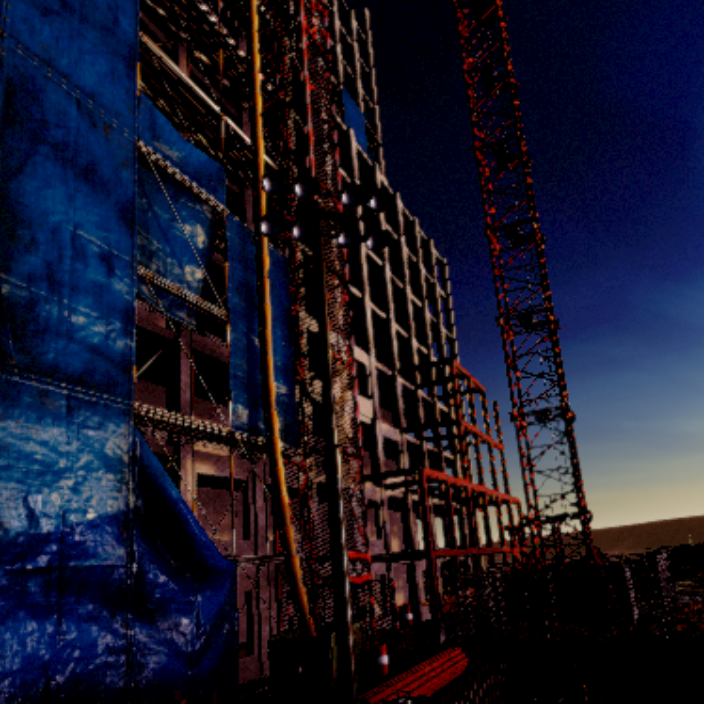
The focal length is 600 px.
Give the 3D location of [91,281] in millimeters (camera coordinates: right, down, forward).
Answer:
(-6415, -1625, 15980)

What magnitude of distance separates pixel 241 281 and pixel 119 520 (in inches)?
394

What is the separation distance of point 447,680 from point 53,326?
13.5 metres

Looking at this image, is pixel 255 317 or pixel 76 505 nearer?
pixel 76 505

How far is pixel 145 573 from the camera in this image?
48.9 feet

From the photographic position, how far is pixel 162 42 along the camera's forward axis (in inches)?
994

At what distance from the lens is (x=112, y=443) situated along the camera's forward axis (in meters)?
15.2

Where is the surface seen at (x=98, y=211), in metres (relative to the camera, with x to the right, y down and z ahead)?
(-6.49, -3.49, 16.84)

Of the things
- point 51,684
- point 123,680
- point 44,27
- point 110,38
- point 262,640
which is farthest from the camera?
point 262,640

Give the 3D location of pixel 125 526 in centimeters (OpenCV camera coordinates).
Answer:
(-547, 431, 1485)

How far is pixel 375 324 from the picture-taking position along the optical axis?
41.7m

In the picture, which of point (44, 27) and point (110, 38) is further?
point (110, 38)

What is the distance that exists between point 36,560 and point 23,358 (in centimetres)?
426

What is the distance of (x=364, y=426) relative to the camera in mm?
35194

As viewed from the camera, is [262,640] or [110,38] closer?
[110,38]

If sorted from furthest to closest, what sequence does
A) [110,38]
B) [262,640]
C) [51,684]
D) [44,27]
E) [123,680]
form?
[262,640] → [110,38] → [44,27] → [123,680] → [51,684]

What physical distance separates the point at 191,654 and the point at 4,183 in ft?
39.4

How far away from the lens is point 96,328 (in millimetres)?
15738

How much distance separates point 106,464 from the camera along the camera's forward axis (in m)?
14.9

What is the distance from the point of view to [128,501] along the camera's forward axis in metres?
15.2

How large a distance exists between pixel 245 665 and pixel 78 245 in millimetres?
14287

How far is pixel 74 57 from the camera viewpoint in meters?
17.5

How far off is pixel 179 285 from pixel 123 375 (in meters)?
4.68
